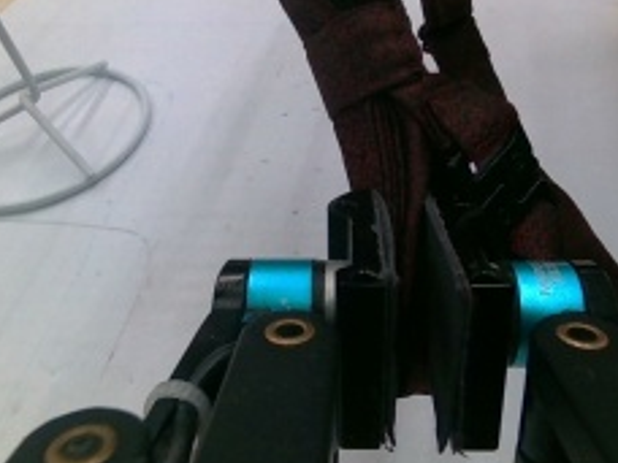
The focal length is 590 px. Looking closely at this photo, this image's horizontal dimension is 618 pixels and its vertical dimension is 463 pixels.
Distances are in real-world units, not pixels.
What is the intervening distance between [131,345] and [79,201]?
0.106m

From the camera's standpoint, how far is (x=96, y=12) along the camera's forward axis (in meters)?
0.480

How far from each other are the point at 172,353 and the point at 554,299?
21.7cm

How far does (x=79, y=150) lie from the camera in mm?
365

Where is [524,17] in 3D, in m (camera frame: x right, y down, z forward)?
(0.151, -0.150, 0.398)

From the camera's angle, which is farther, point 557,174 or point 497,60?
point 497,60

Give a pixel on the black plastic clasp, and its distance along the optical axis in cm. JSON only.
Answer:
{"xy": [494, 177], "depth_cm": 9.2}

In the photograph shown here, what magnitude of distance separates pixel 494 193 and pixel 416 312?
0.074 feet

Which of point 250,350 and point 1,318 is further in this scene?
point 1,318

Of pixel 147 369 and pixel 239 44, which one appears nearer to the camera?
pixel 147 369

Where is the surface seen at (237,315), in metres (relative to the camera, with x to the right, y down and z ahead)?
(-0.009, 0.011, 0.080)

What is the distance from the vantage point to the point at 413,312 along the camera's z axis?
92mm

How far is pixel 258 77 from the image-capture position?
391mm

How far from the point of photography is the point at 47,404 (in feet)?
0.840

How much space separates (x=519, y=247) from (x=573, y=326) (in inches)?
1.11

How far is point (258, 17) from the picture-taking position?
441mm

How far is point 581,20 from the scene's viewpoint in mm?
387

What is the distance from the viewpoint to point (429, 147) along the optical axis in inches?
3.57
